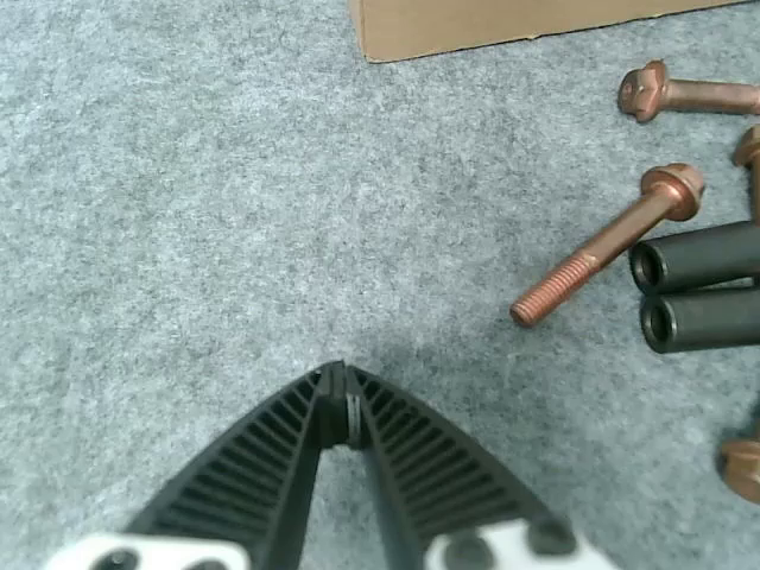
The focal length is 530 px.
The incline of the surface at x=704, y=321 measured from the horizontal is 4°.
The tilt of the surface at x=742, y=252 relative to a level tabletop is 3°.
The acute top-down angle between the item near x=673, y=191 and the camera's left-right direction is 44°.
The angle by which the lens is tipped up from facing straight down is 22°.
